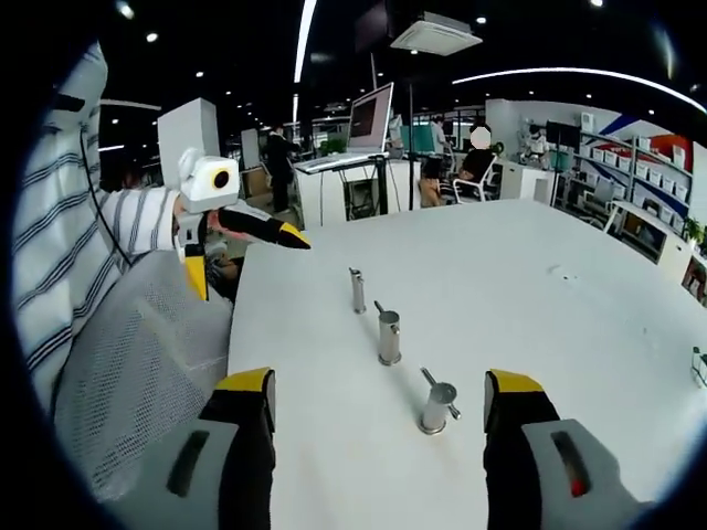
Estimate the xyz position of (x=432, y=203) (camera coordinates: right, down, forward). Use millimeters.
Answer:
(628, -653, 2177)

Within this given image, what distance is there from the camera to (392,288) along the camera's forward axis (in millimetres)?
369

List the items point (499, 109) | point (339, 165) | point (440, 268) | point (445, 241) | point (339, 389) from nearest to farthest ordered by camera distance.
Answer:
point (339, 389) → point (440, 268) → point (445, 241) → point (339, 165) → point (499, 109)

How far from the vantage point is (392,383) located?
0.223 metres

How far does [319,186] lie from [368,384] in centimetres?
199.3

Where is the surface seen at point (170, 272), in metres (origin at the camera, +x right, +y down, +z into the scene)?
(-0.291, 0.003, 0.254)

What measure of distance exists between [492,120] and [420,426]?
6.334 m

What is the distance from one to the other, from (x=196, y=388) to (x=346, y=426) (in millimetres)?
193

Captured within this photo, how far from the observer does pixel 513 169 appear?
8.669 feet

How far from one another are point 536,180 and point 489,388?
390.4 cm

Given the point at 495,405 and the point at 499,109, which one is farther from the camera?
the point at 499,109

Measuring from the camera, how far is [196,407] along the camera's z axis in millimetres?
182

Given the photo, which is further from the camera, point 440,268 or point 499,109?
point 499,109

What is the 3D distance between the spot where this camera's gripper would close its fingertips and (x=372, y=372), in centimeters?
12.2

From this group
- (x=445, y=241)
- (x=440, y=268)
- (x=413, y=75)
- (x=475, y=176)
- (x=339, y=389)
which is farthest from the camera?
(x=475, y=176)

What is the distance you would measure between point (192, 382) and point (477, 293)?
427mm

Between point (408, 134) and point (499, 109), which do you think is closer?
point (408, 134)

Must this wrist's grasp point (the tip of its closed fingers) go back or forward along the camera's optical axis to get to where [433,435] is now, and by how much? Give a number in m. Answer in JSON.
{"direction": "forward", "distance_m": 0.042}

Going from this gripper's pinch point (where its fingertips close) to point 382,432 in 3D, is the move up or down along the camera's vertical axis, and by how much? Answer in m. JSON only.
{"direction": "down", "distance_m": 0.086}

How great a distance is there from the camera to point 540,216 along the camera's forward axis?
0.671 metres

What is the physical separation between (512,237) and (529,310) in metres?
0.292

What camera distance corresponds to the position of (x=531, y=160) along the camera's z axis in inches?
124.03

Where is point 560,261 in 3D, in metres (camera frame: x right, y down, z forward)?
(0.442, -0.021, 0.405)

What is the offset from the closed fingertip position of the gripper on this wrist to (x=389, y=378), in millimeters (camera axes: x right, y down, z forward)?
(18, 53, 104)

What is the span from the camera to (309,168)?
0.616 m

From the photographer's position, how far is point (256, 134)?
4034 mm

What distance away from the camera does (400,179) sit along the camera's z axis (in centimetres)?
204.9
